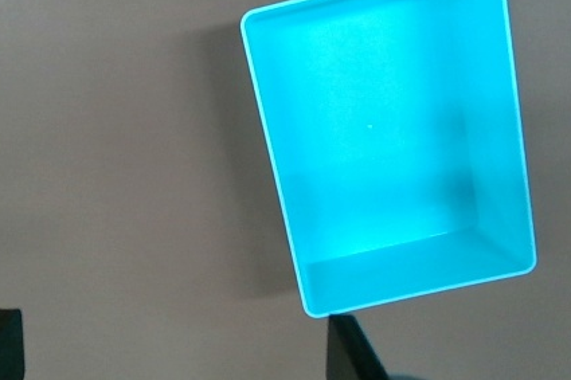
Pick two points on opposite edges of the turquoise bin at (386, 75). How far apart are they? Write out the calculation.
Physical size ≈ 25.4 cm
Edge pixels: (273, 164), (519, 110)
Apparent size = √((519 − 273)² + (164 − 110)²) = 252 px
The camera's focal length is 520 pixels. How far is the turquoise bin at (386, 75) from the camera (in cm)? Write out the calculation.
Depth = focal length × physical size ÷ apparent size = 520 × 25.4 ÷ 252 = 52.4 cm
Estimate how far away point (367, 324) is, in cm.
64.4
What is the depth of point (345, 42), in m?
0.573
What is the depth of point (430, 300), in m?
0.636
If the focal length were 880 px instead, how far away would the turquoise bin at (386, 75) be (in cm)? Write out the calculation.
Depth = focal length × physical size ÷ apparent size = 880 × 25.4 ÷ 252 = 88.7 cm
